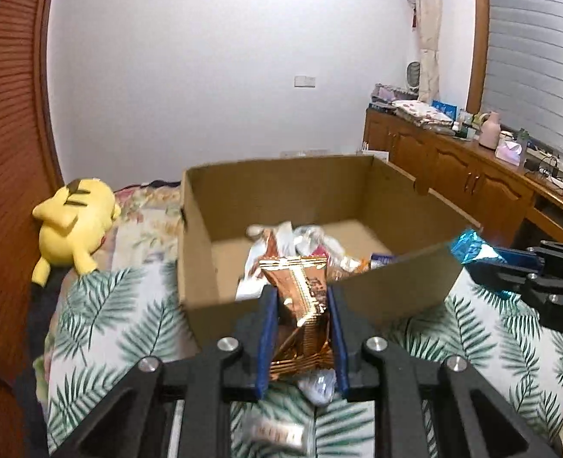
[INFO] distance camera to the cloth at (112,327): 26.3 cm.
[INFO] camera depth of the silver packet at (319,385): 21.1 cm.
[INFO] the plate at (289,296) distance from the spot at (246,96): No plate in this image.
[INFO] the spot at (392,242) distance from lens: 39.5 cm.
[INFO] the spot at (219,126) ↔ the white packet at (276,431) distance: 193.2 cm.
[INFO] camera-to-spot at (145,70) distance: 138.6 cm.
